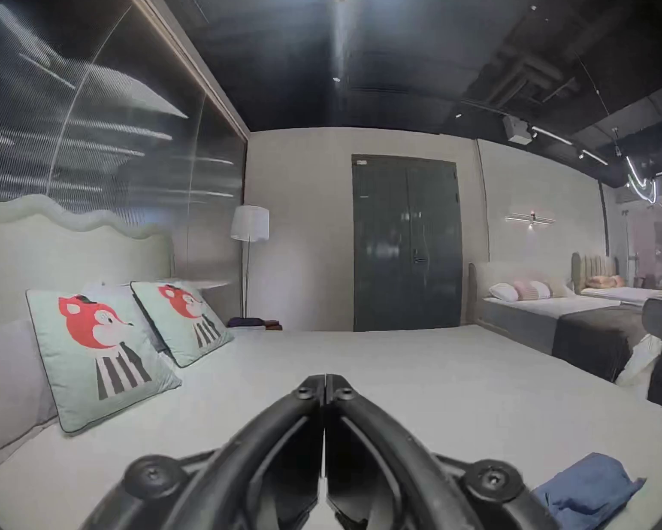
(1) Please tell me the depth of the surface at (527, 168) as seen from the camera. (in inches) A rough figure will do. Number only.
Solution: 113
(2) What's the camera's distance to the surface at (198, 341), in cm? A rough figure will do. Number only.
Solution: 86
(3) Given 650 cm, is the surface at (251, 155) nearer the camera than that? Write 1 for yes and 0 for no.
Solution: 1
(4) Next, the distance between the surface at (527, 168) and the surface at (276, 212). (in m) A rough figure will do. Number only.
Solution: 3.89
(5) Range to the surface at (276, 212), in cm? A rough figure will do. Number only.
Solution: 294
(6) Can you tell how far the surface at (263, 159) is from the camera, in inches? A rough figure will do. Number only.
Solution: 117
